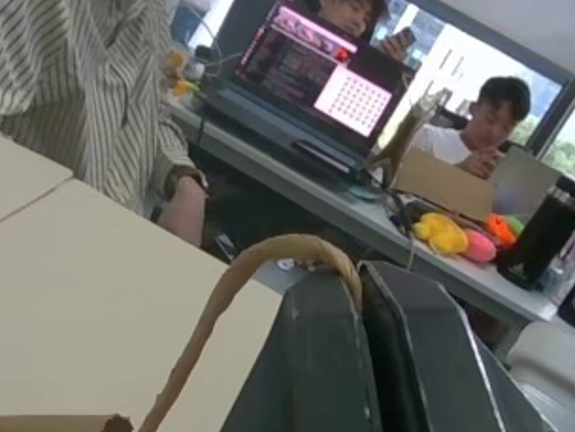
The depth of the surface at <347, 191> is 1321 millimetres.
Of the two, the striped shirt located at <46, 59> and the surface at <430, 295>, the farther is the striped shirt located at <46, 59>.
Measured from the camera, the surface at <566, 204> is 1289 millimetres away.
Along the camera's viewing axis, the surface at <530, 423> is 68 millimetres out.
Measured from the camera, the farther of the surface at <112, 127> and the surface at <464, 348> is the surface at <112, 127>.
Seen from the camera, the surface at <27, 12> lies at a depth of 841 millimetres.
